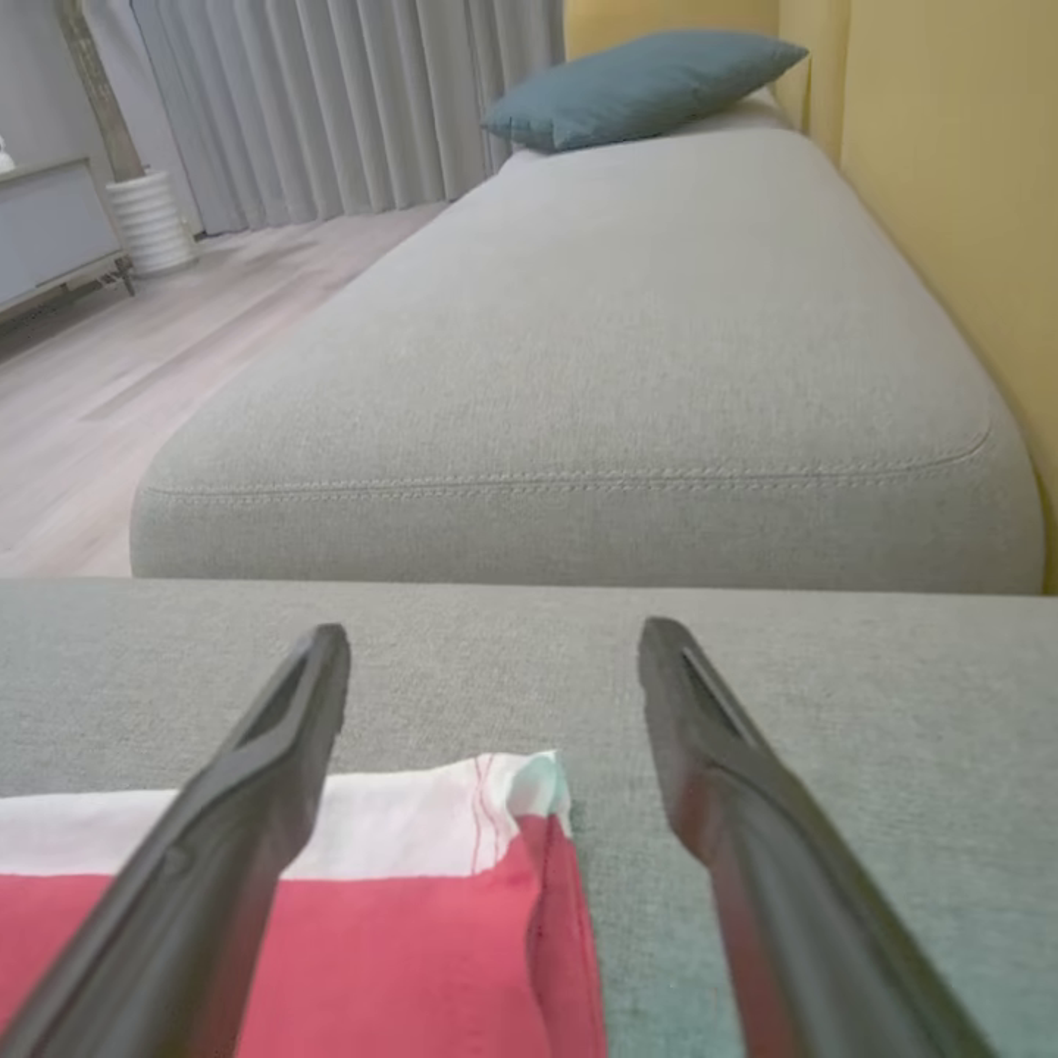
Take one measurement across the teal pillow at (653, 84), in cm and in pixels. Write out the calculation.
Real size ~ 54.3 cm
Opposite edges: (499, 135), (786, 41)
Size in pixels = sqrt((786 - 499)**2 + (135 - 41)**2) = 302 px
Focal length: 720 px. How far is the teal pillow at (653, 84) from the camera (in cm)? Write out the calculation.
Distance from the camera = focal length * real size / size in pixels = 720 * 54.3 / 302 = 129.5 cm
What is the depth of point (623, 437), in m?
0.388
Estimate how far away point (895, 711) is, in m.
0.176
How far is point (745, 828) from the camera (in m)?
0.076
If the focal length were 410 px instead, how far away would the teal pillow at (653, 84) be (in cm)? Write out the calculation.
Distance from the camera = focal length * real size / size in pixels = 410 * 54.3 / 302 = 73.7 cm
